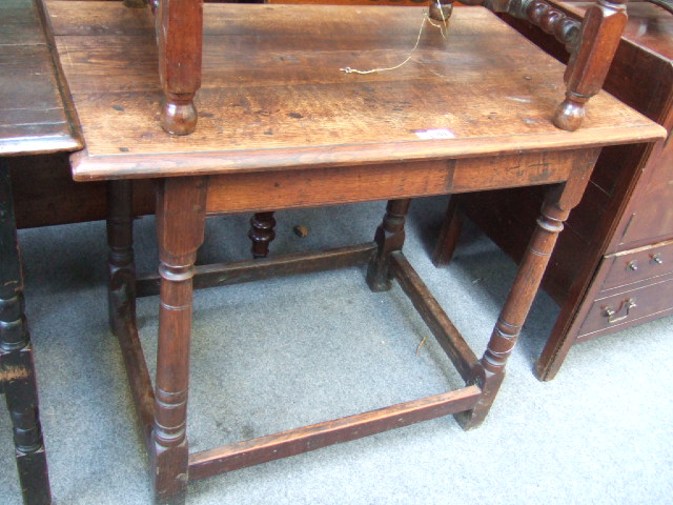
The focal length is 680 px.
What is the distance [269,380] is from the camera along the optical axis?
1.59 meters

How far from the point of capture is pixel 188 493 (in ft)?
4.40

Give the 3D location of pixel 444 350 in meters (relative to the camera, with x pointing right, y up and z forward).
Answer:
(0.27, -0.24, 1.70)

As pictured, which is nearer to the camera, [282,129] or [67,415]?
[282,129]

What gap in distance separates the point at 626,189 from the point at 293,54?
0.74 meters

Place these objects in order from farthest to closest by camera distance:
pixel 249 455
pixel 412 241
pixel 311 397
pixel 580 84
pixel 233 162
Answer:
pixel 412 241, pixel 311 397, pixel 249 455, pixel 580 84, pixel 233 162

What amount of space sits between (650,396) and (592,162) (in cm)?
83

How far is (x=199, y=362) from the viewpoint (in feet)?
5.29

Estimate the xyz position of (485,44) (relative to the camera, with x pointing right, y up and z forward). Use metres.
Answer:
(0.30, 0.42, 1.38)

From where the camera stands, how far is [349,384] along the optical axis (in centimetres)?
161

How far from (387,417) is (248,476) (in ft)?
1.00

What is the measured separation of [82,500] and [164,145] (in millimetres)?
788

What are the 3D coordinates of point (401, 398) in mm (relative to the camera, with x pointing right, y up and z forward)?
(151, -341, 1602)

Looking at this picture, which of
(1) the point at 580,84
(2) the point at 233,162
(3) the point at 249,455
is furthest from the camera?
(3) the point at 249,455

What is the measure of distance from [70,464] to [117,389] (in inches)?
7.9

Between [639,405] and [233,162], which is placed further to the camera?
[639,405]

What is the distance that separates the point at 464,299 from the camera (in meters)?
1.95

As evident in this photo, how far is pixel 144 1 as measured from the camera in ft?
4.17

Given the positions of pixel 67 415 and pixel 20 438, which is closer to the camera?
pixel 20 438

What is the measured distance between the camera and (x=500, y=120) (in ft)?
3.58

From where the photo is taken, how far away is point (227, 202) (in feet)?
3.13

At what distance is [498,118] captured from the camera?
1.10 m

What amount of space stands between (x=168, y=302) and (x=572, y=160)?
27.9 inches
